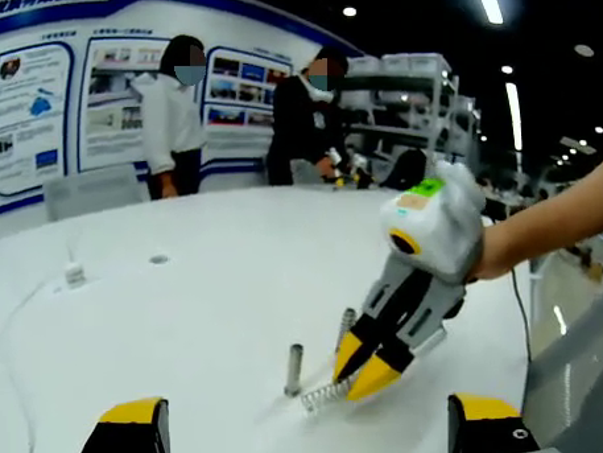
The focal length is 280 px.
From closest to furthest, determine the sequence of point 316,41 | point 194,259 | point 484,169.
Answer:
point 194,259
point 316,41
point 484,169

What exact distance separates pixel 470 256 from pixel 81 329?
1.441 ft

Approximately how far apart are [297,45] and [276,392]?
3184 mm

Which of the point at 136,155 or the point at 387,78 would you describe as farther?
the point at 387,78

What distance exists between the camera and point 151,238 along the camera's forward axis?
0.595 metres

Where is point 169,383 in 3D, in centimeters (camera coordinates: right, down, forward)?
(-13.2, 14.9, 22.0)

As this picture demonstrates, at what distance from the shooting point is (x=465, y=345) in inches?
12.18

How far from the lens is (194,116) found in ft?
4.336

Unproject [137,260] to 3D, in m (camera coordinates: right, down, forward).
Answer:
(-0.318, 0.056, 0.475)

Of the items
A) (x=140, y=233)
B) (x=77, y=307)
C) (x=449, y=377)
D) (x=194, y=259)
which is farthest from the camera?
(x=140, y=233)

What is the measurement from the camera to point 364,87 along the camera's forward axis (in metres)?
2.890

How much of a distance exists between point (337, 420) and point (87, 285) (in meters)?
0.436

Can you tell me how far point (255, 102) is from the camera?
2478mm

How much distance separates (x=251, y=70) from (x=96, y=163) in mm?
1568

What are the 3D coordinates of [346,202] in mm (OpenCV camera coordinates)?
(186, -101, 1157)

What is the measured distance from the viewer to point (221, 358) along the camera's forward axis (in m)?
0.267

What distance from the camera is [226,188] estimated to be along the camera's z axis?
2.528 m

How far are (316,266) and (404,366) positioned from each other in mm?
332

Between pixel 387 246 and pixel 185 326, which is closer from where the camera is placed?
pixel 185 326

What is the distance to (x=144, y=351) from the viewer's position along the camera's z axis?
0.256 meters

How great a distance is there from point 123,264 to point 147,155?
90.5cm

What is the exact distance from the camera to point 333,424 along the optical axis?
0.648ft

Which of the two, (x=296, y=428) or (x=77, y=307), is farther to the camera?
(x=77, y=307)
